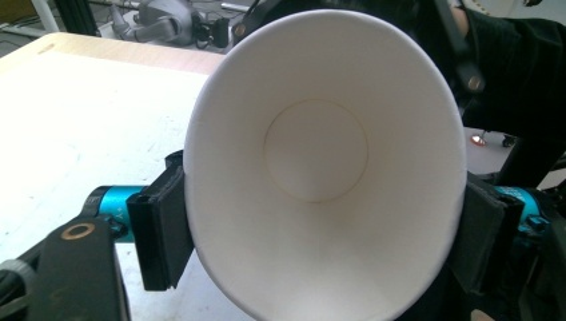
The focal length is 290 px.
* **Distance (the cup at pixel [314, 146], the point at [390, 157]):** 3 cm.
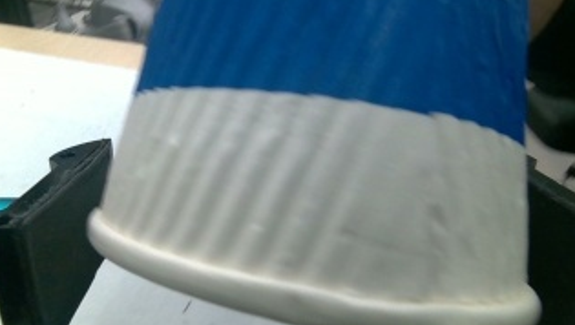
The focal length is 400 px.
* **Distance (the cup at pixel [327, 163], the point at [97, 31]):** 202 cm.
